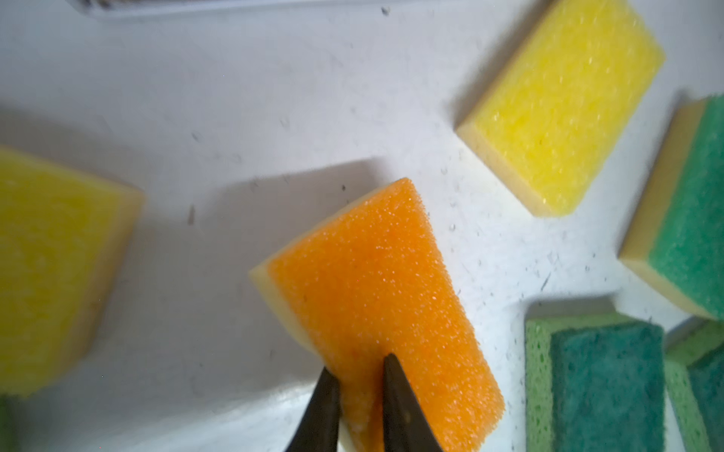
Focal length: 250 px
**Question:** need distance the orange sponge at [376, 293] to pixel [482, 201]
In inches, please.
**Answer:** approximately 3.2 in

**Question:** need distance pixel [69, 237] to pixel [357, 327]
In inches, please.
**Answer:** approximately 4.0 in

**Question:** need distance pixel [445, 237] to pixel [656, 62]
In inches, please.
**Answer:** approximately 6.1 in

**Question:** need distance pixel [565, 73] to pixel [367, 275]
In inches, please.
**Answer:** approximately 5.5 in

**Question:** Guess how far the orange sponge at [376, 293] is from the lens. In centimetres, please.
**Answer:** approximately 9.8 cm

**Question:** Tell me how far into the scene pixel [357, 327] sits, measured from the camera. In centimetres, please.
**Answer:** approximately 9.3 cm

